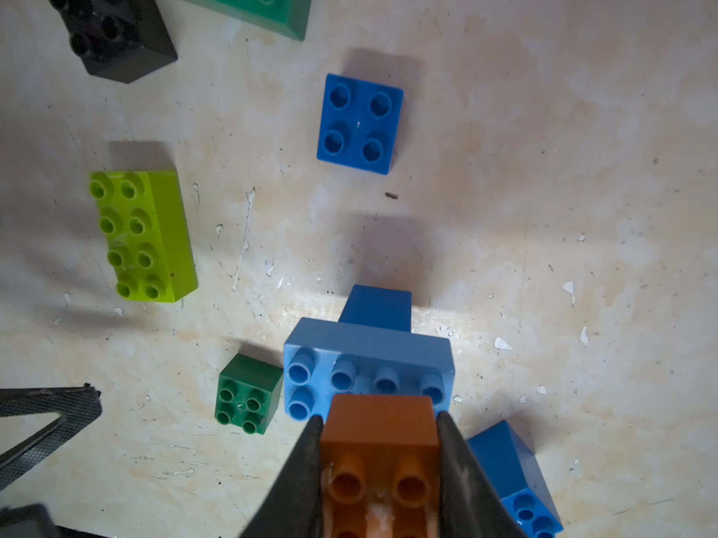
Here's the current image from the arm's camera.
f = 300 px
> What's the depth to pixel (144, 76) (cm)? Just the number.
15.1
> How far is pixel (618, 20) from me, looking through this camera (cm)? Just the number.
11.0
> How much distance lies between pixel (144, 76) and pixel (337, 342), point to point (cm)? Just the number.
15.3
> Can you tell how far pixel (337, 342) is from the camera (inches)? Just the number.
4.6
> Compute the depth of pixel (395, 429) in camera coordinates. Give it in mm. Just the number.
82
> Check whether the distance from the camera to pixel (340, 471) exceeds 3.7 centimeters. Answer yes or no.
Yes.
